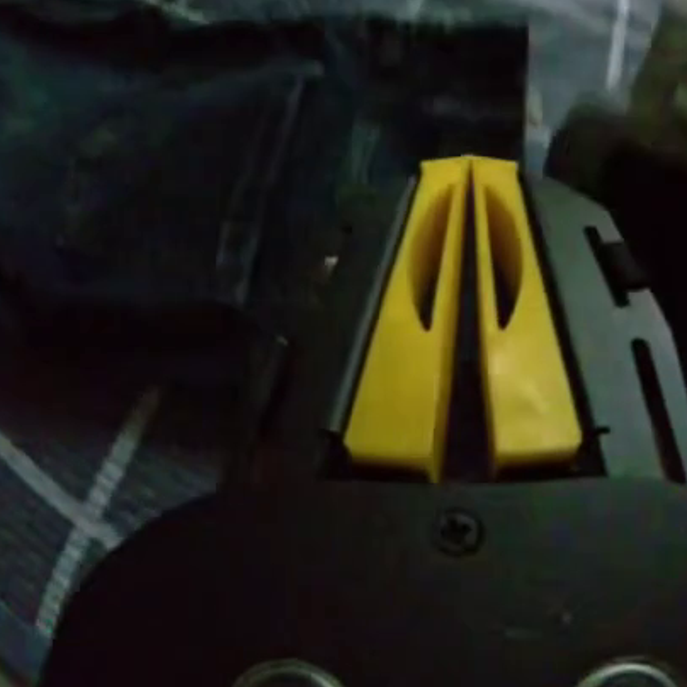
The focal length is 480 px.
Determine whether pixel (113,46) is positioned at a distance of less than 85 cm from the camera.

Yep.

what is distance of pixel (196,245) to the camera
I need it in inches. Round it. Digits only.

13

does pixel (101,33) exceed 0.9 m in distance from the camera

Nope.

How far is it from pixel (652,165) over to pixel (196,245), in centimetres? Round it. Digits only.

31

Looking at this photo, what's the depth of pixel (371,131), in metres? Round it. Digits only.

0.35

